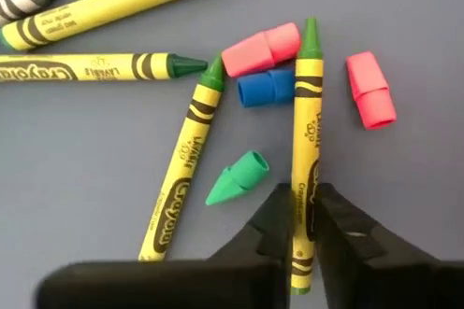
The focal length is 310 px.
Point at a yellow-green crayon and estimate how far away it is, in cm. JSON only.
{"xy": [309, 63], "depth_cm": 8.3}
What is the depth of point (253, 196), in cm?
9.9
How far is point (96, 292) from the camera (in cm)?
3.6
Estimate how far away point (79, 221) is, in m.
0.102
